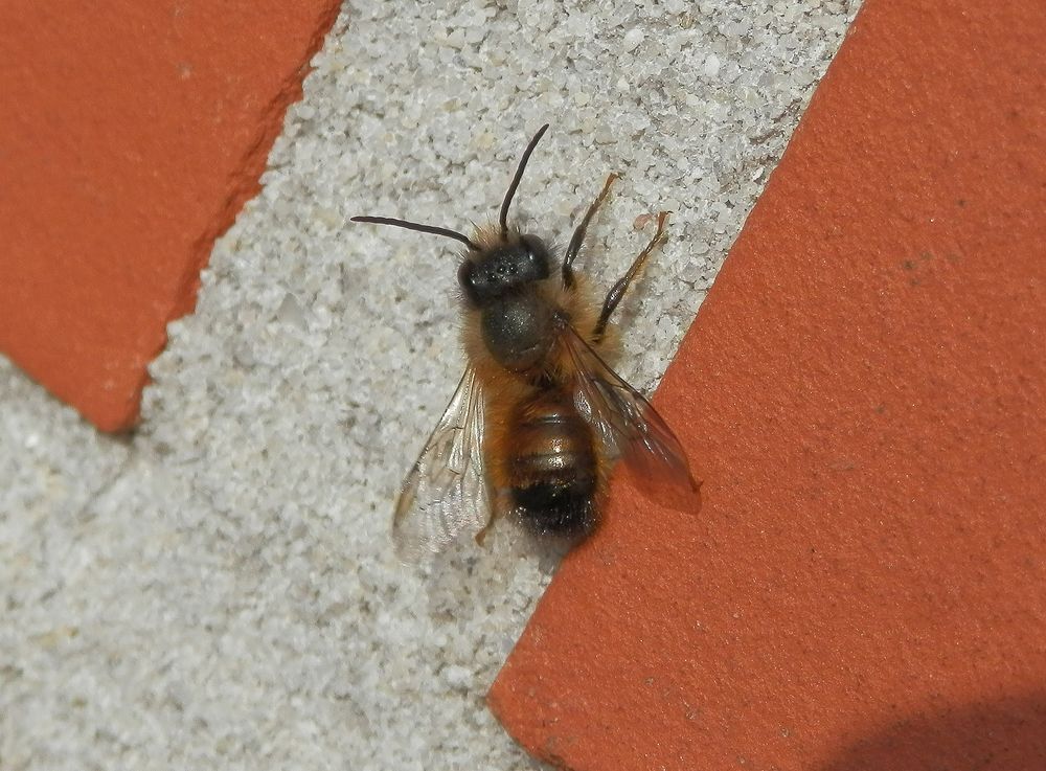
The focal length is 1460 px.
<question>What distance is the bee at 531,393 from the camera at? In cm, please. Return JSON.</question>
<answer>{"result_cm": 4.9}</answer>
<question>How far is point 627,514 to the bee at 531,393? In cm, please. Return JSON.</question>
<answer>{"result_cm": 0.7}</answer>
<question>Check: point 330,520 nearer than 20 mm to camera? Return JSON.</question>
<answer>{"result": false}</answer>
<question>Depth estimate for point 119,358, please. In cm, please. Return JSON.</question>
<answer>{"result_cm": 4.8}</answer>
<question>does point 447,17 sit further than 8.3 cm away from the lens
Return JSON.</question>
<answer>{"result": false}</answer>
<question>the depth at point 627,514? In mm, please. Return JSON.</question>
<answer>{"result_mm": 44}</answer>
